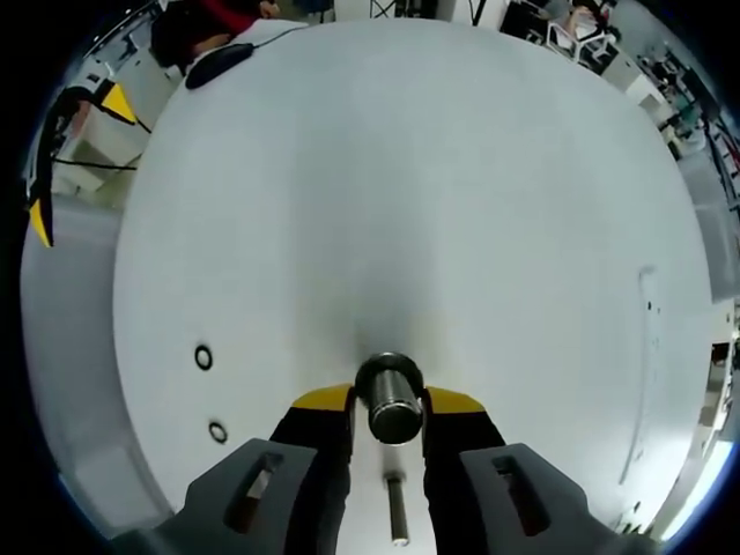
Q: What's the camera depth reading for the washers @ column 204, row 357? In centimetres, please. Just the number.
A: 13.9
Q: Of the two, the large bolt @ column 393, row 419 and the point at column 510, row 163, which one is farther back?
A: point at column 510, row 163
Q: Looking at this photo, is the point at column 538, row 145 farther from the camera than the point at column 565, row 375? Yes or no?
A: Yes.
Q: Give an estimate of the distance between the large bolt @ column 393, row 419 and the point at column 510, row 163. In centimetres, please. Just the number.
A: 19.5
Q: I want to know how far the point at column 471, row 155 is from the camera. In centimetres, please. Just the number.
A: 16.1
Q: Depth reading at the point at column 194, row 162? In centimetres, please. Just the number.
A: 16.5
